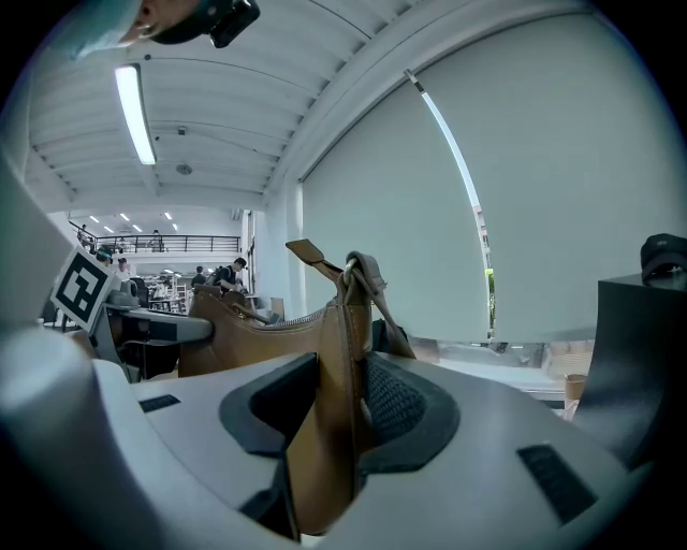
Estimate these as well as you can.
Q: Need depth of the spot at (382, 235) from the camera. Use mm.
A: 1062 millimetres.
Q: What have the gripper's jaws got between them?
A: A brown handbag
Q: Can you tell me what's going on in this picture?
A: A fisheye view from a gripper shows its two grey jaws around a brown leather-looking bag in a large bright room, with people in the background.
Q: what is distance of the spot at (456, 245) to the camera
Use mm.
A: 712 millimetres.
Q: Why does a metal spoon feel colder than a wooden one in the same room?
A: Metal conducts heat away from your hand faster than wood does.
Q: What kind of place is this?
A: A large indoor workspace or lab
